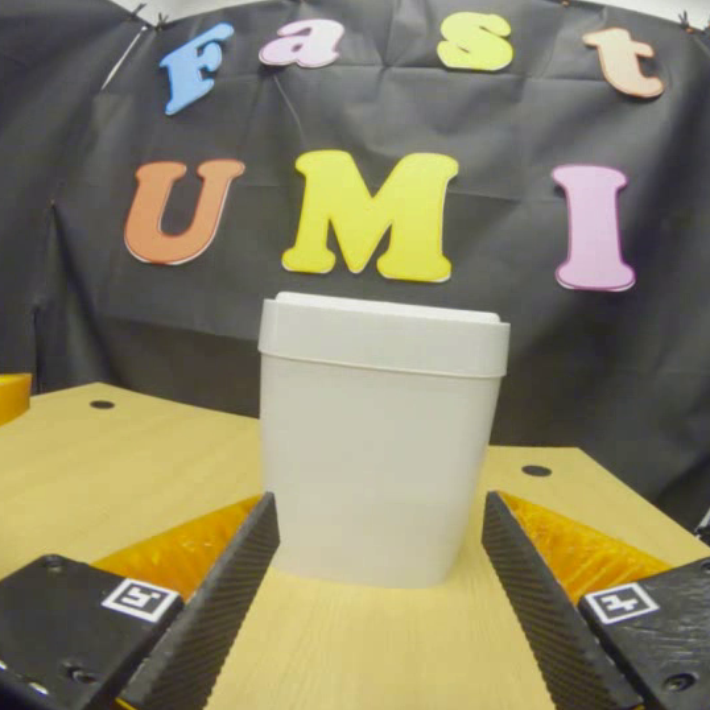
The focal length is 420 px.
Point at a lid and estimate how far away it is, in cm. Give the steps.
Location: (404, 338)
Opposite edges: (262, 323), (507, 348)
Apparent size = sqrt((507 - 262)**2 + (348 - 323)**2) = 246 px
Actual size ~ 18.1 cm
Depth = focal length * actual size / apparent size = 420 * 18.1 / 246 = 30.9 cm
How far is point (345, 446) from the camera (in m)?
0.30
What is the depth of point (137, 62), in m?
0.92
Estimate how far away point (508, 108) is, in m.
0.83
